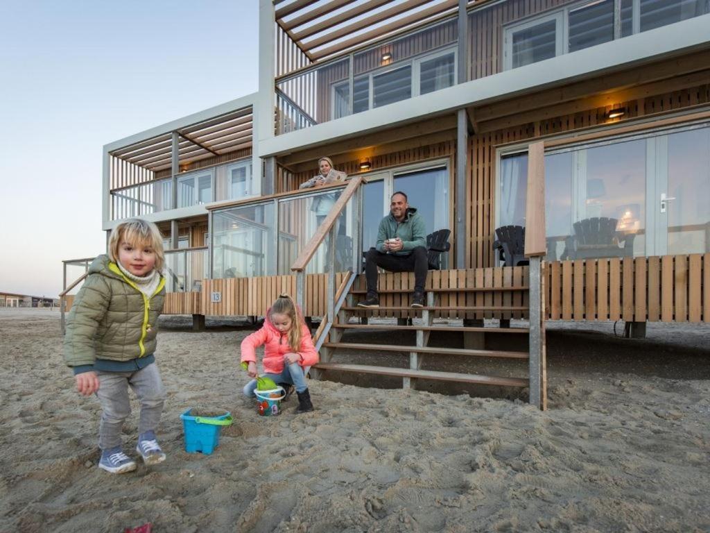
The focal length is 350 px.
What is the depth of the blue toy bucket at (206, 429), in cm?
186.8
